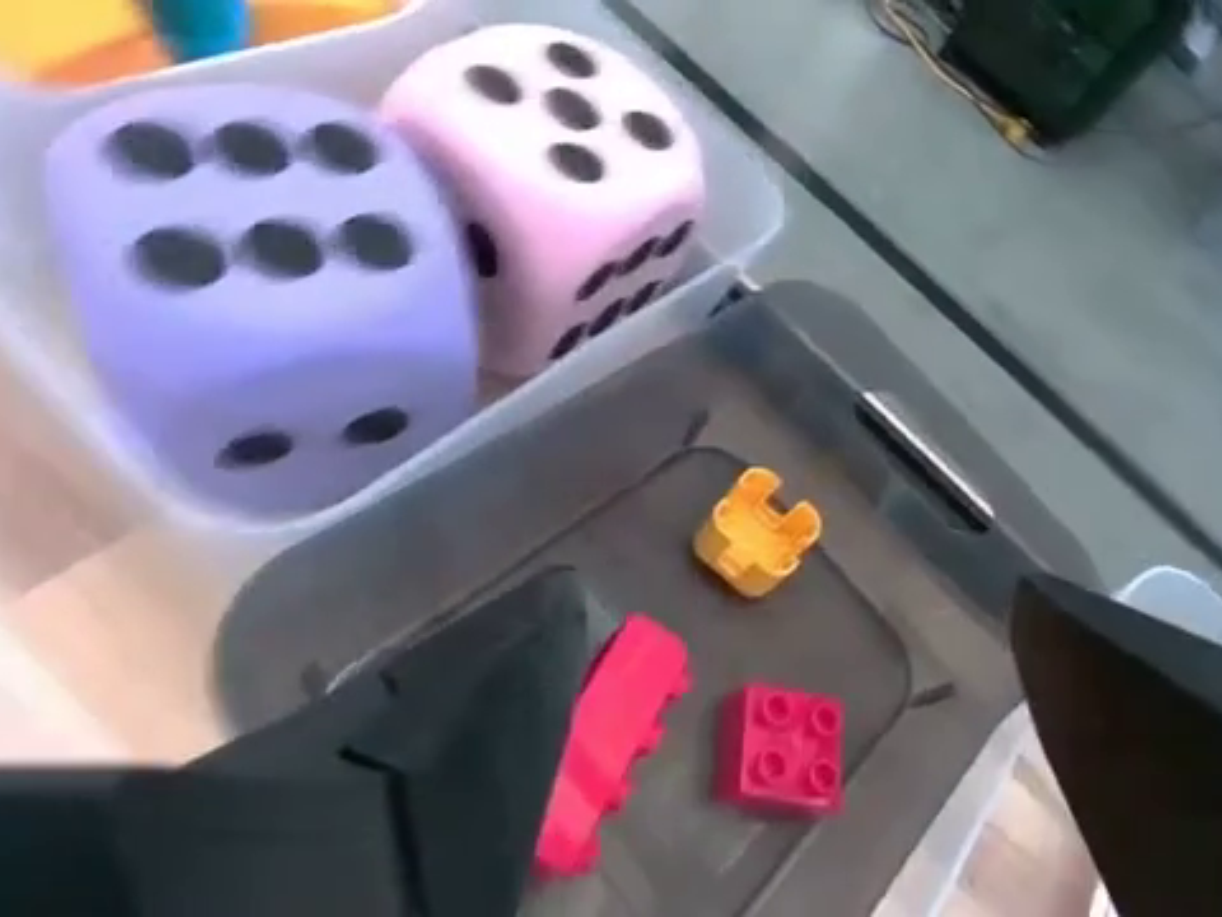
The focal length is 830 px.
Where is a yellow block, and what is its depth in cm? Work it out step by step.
Position in the image: (762, 531)
Endpoints: (718, 502), (798, 570)
Span in the image = sqrt((798 - 718)**2 + (570 - 502)**2) = 105 px
Actual span ~ 3.4 cm
Depth = focal length * actual span / span in the image = 830 * 3.4 / 105 = 26.9 cm
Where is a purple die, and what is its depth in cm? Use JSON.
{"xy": [253, 281], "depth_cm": 17.1}
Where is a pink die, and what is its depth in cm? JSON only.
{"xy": [546, 177], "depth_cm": 22.3}
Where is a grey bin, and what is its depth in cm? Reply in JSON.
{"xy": [912, 472], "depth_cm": 26.9}
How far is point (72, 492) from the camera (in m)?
0.22
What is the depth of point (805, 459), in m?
0.31
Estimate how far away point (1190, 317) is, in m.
2.34
